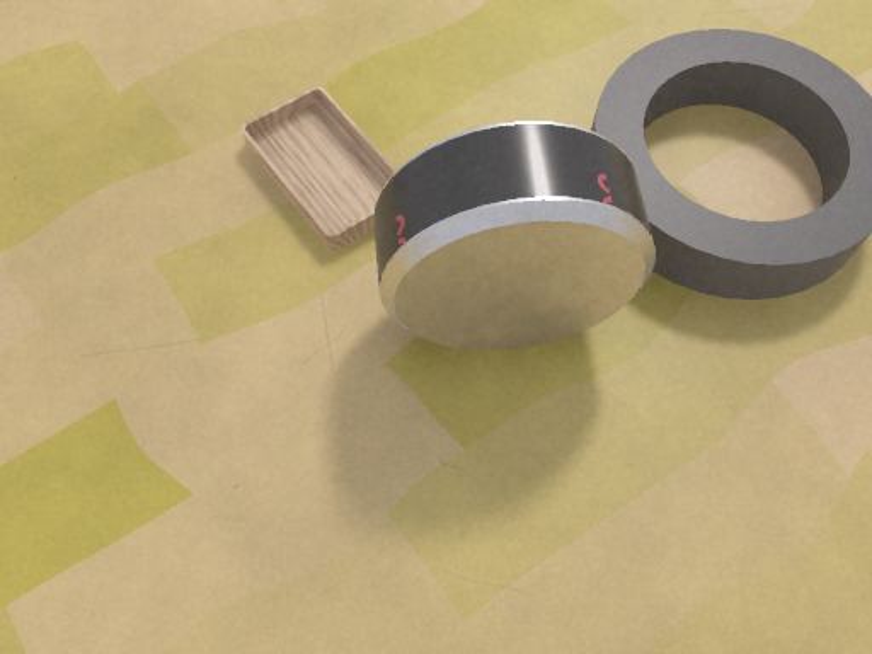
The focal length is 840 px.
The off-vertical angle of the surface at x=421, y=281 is 0°.
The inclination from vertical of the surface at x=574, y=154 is 71°.
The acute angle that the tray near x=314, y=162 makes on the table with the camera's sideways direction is 53°.
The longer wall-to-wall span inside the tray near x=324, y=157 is 0.062m.
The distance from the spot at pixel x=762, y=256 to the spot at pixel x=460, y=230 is 0.121m.
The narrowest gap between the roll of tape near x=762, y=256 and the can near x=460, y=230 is 0.014m.
